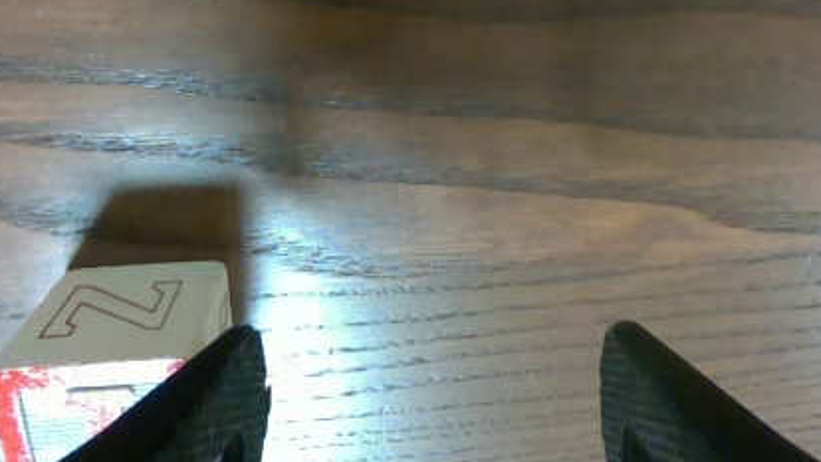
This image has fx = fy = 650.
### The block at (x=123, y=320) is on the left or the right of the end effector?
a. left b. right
a.

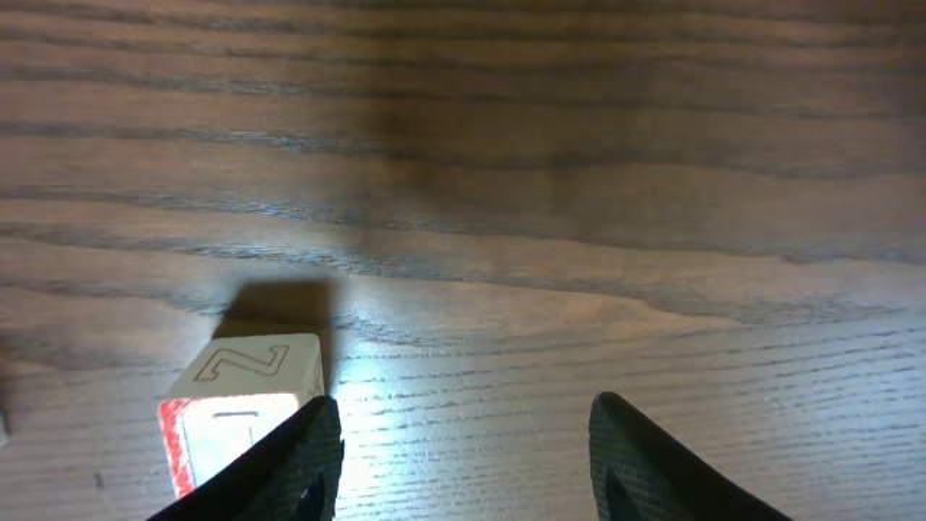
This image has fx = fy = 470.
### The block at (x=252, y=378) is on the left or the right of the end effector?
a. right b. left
b.

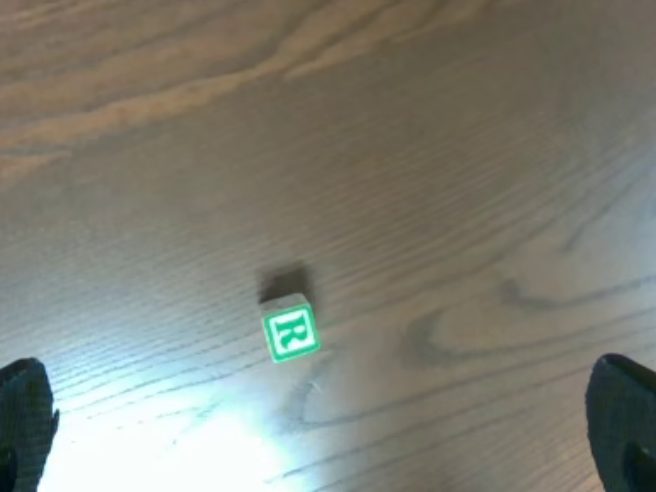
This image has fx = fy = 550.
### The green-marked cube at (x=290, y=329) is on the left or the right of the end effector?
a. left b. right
a.

